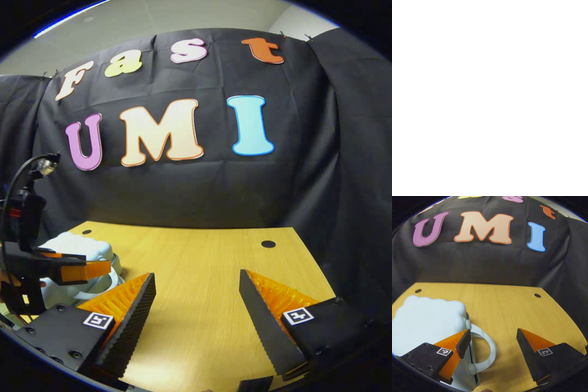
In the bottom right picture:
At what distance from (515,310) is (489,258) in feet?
1.277

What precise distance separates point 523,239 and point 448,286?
63.3cm

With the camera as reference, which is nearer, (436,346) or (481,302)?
(436,346)

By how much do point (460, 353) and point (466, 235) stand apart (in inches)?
22.59

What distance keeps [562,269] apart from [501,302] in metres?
0.771

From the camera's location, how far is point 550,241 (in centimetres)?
44.6

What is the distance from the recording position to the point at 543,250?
19.58 inches

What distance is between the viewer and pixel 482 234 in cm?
40.0

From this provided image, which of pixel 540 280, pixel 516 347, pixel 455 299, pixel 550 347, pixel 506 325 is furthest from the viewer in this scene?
pixel 540 280

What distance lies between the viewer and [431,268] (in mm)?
501

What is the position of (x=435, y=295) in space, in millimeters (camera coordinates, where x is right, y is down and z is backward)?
(-335, 12, -459)

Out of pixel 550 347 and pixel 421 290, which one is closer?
pixel 550 347

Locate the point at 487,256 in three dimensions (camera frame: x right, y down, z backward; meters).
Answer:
(-0.020, -0.265, -0.502)

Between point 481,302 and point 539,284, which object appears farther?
point 539,284

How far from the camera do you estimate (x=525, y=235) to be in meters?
0.421

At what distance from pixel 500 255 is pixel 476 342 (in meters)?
0.545

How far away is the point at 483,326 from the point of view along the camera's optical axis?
1.090 feet

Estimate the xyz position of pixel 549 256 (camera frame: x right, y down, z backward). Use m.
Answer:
(0.487, -0.363, -0.531)

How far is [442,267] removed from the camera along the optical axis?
511 millimetres

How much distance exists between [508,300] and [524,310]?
4.84 inches

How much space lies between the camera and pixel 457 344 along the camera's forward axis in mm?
87

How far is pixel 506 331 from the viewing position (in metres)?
0.317

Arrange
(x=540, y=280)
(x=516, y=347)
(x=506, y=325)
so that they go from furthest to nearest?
(x=540, y=280)
(x=506, y=325)
(x=516, y=347)
